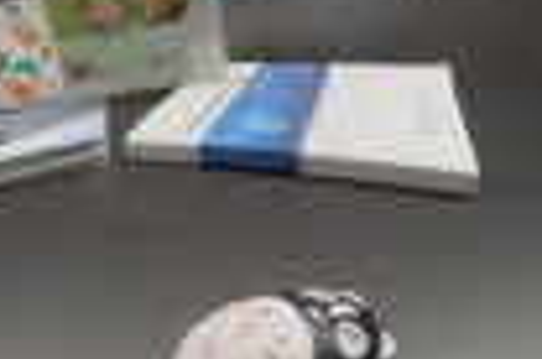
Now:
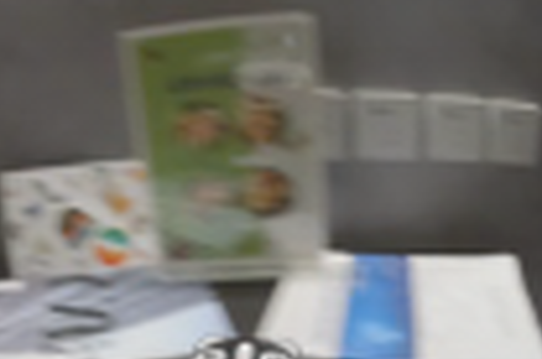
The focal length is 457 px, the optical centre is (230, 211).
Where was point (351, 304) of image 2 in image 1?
[239, 99]
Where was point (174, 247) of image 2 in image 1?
[75, 68]
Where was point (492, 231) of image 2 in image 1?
[434, 52]
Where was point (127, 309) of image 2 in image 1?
[21, 127]
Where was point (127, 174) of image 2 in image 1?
[33, 7]
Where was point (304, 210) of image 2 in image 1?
[197, 14]
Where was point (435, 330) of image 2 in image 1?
[331, 122]
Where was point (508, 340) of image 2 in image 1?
[422, 138]
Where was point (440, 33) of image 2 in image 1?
out of view
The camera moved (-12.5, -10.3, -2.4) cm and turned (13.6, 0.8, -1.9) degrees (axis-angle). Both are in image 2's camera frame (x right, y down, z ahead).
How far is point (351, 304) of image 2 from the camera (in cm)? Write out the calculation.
Match in image 1: (239, 99)
Lens distortion: small
With the camera's turn undone = (239, 99) rotated by (-13.6, -0.8, 1.9) degrees = (234, 210)
Shift in x = 234 - 351 = -117 px
Pixels from centre = 234 - 230 = 4 px
Depth = (focal length * move right - pixels from centre * move ahead) / shift = (457 * (-12.5) - 4 * (-2.4)) / (-117) = (-5712.5 - (-9.6)) / (-117) = -5702.9 / (-117) = 48.7 cm
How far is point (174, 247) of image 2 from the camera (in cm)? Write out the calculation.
Match in image 1: (75, 68)
Lens distortion: too large to triangulate
Depth by eye ≈ 57.2 cm
